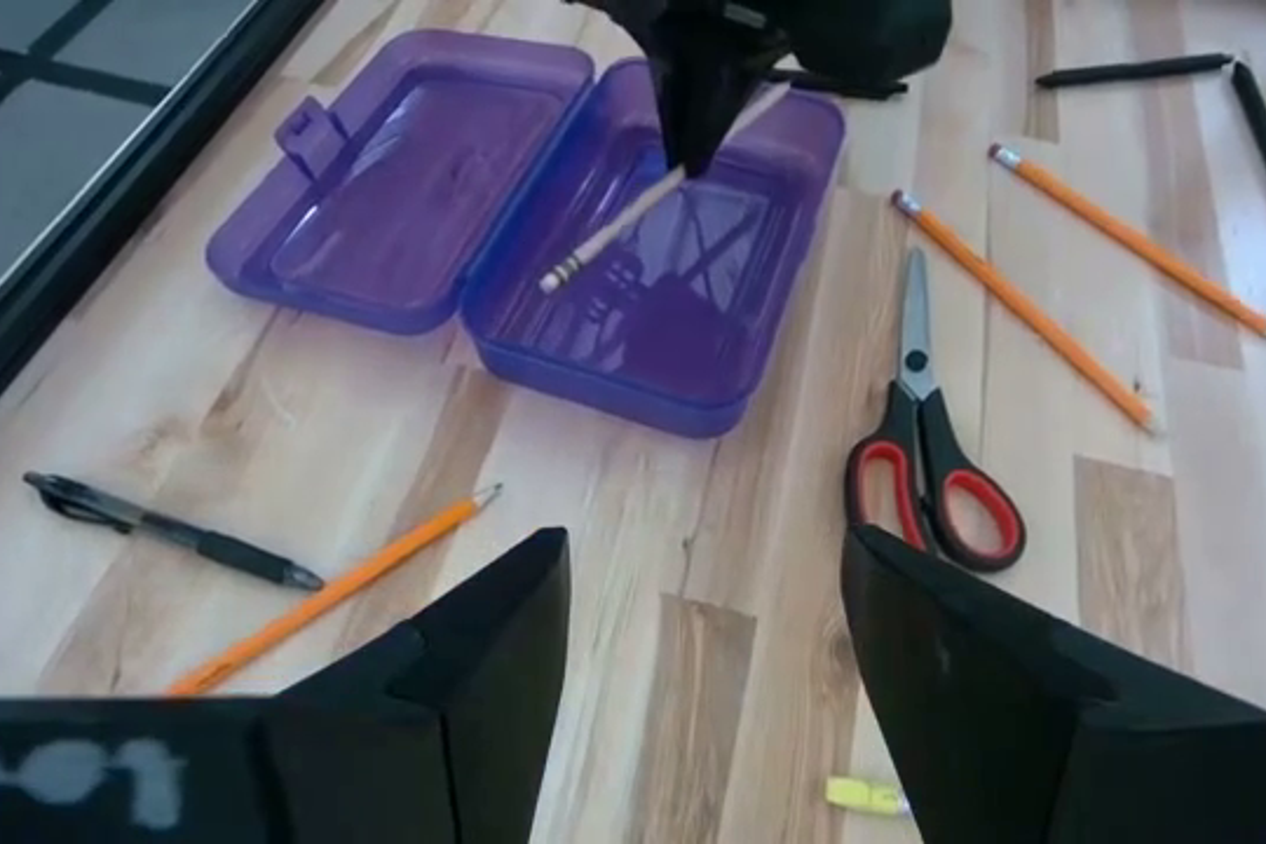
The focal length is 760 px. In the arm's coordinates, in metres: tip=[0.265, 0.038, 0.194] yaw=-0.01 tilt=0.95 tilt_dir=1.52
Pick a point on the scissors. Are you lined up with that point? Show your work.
Scissors: at (929, 458)
Going straight down, the gripper lands at: (641, 792)
Gap right in the image ≈ 0.128 m
Gap up in the image ≈ 0.136 m
Image right, in the arm's axes = (cos(yaw), sin(yaw)) = (cos(-0.01), sin(-0.01)) = (1.000, -0.010)
Image up, in the arm's axes = (-sin(yaw), cos(yaw)) = (0.010, 1.000)
Move = gap right × image right + gap up × image up = 0.128 × (1.000, -0.010) + 0.136 × (0.010, 1.000) = (0.129, 0.135) m
Goal = tip + move = (0.265, 0.038) + (0.129, 0.135) = (0.394, 0.173) m
Distance to move = √(0.129² + 0.135²) = 0.187 m
Lined up (within 0.02 m)? 0.187 ≥ 0.02, so no
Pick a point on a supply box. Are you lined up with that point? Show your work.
Supply box: at (664, 352)
Going straight down, the gripper lands at: (641, 792)
Gap right in the image ≈ 0.009 m
Gap up in the image ≈ 0.195 m
Image right, in the arm's axes = (cos(yaw), sin(yaw)) = (cos(-0.01), sin(-0.01)) = (1.000, -0.010)
Image up, in the arm's axes = (-sin(yaw), cos(yaw)) = (0.010, 1.000)
Move = gap right × image right + gap up × image up = 0.009 × (1.000, -0.010) + 0.195 × (0.010, 1.000) = (0.011, 0.195) m
Goal = tip + move = (0.265, 0.038) + (0.011, 0.195) = (0.276, 0.233) m
Distance to move = √(0.011² + 0.195²) = 0.195 m
Lined up (within 0.02 m)? 0.195 ≥ 0.02, so no
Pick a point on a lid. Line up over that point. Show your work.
Lid: at (397, 162)
Going straight down, the gripper lands at: (641, 792)
Gap right in the image ≈ -0.143 m
Gap up in the image ≈ 0.324 m
Image right, in the arm's axes = (cos(yaw), sin(yaw)) = (cos(-0.01), sin(-0.01)) = (1.000, -0.010)
Image up, in the arm's axes = (-sin(yaw), cos(yaw)) = (0.010, 1.000)
Move = gap right × image right + gap up × image up = -0.143 × (1.000, -0.010) + 0.324 × (0.010, 1.000) = (-0.140, 0.325) m
Goal = tip + move = (0.265, 0.038) + (-0.140, 0.325) = (0.125, 0.363) m
Distance to move = √((-0.140)² + 0.325²) = 0.354 m
Lined up already (within 0.02 m)? 0.354 ≥ 0.02, so no
